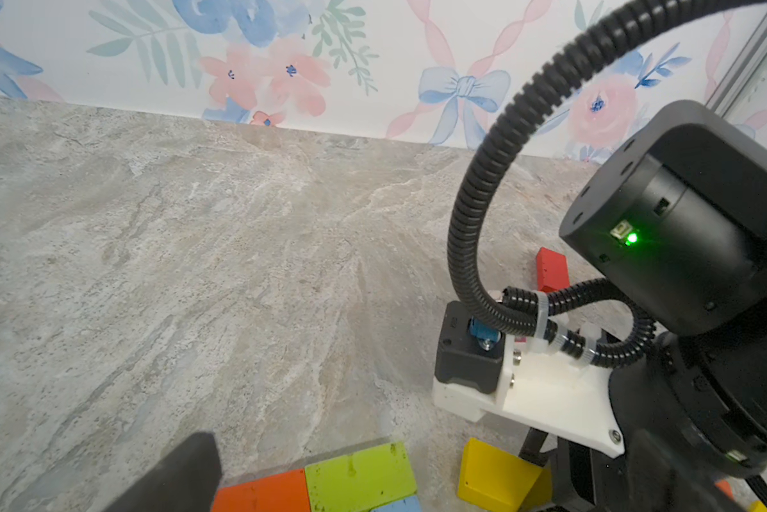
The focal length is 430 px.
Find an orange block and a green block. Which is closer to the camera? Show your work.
Orange block: at (261, 511), depth ≈ 21.4 cm
Green block: at (359, 481), depth ≈ 23.7 cm
Comparison: 21.4 < 23.7
Closer: orange block
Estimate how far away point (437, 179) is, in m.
0.527
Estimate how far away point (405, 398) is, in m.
0.297
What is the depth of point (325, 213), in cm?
41.8
